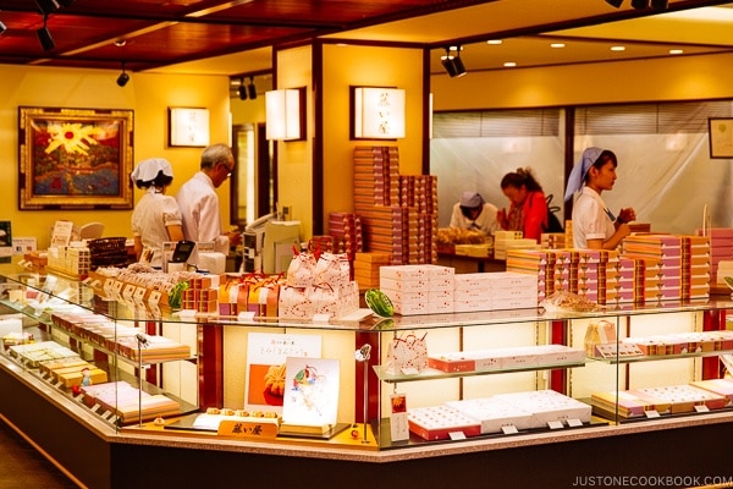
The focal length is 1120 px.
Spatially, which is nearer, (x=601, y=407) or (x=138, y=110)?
(x=601, y=407)

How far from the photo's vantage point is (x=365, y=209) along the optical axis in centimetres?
866

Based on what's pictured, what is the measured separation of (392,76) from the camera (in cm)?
888

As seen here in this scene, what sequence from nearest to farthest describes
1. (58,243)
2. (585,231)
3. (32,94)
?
1. (585,231)
2. (58,243)
3. (32,94)

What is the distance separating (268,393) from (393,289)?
0.76 metres

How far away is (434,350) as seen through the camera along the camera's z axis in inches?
206

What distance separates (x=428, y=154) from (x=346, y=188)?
0.83 meters

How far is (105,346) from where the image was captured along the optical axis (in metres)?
5.61

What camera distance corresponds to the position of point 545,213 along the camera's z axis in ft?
36.2

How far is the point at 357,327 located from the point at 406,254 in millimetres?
3582

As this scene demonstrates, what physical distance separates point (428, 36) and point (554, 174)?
4.60 meters

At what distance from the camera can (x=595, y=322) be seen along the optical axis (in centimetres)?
539

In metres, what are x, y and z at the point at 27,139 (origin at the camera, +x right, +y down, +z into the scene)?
(-3.51, -1.08, 11.55)

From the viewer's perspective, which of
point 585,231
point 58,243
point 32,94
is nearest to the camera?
point 585,231

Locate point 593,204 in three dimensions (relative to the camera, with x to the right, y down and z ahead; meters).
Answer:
(1.37, -0.24, 6.77)

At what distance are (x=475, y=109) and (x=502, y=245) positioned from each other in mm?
3411

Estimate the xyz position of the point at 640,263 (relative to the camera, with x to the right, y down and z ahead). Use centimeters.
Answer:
(141, 10, 573)

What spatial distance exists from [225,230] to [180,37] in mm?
3388

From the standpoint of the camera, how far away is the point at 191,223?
7852 millimetres

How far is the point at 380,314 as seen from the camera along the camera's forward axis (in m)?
5.09

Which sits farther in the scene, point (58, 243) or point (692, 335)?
point (58, 243)

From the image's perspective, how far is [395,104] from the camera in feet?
28.6

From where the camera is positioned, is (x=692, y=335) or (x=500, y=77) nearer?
(x=692, y=335)
